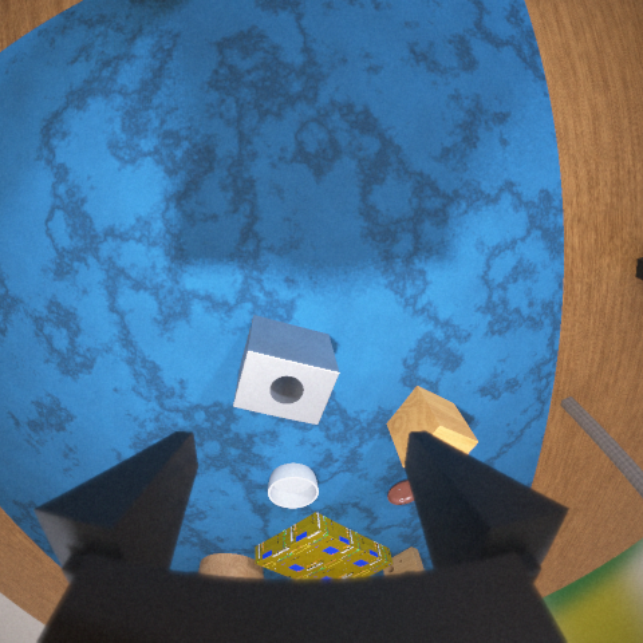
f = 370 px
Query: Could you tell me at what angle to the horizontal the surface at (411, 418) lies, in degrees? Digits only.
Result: 90
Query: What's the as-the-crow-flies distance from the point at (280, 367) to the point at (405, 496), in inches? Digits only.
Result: 12.8
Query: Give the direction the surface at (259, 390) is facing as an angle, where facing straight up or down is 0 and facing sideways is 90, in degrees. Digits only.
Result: 0
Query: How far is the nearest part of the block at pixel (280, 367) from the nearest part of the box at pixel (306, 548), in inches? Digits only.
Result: 8.9
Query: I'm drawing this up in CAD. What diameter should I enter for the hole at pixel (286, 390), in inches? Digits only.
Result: 1.1
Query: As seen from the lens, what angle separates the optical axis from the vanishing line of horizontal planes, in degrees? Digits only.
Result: 66
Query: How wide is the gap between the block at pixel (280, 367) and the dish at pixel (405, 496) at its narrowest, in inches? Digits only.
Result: 8.2
